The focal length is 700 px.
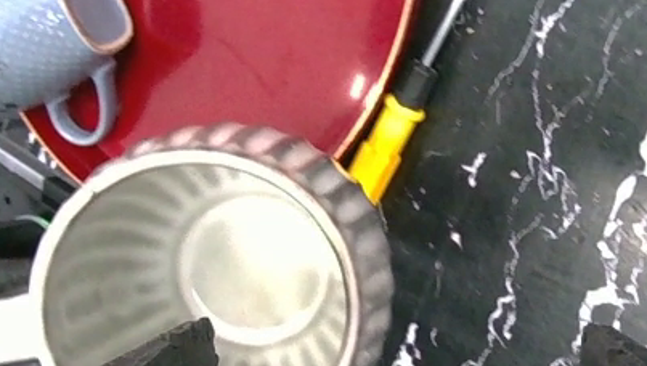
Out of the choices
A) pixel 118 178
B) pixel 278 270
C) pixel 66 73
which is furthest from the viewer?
pixel 66 73

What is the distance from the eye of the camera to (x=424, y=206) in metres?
0.33

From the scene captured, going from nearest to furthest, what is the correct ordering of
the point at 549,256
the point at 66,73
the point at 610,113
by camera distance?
the point at 610,113, the point at 549,256, the point at 66,73

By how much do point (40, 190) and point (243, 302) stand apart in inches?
12.71

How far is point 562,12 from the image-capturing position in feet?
0.93

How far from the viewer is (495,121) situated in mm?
307

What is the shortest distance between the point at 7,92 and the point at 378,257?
0.947 feet

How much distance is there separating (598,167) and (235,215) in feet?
0.51

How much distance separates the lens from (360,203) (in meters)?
0.20

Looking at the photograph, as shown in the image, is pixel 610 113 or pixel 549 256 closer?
pixel 610 113

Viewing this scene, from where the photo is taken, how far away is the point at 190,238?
22.5cm

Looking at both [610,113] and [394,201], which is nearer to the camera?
[610,113]

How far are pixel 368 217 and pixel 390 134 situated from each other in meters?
0.13

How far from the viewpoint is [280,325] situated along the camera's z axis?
223 millimetres

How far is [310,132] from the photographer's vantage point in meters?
0.36

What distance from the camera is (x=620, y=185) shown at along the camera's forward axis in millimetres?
278

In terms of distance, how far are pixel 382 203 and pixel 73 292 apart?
0.582ft

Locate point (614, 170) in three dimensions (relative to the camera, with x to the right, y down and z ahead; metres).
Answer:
(0.121, -0.006, 0.279)

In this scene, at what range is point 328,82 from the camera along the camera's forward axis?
1.142 feet

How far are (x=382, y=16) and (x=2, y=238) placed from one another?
28.1cm

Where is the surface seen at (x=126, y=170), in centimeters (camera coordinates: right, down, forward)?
(-5.0, -0.2, 19.0)

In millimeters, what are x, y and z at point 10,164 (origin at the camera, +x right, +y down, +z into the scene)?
(-213, -11, 520)
